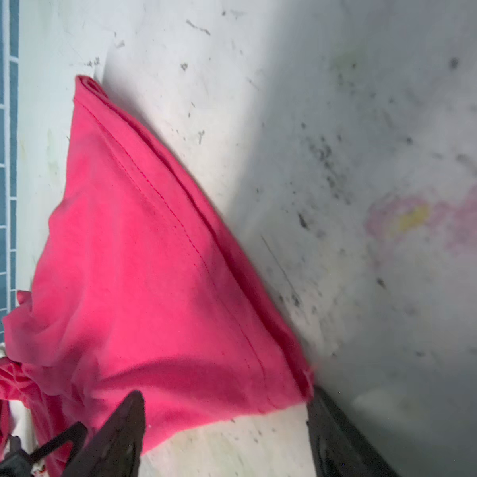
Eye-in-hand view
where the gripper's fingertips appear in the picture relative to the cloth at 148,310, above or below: below
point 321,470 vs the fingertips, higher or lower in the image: lower
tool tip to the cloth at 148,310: 0.077 m
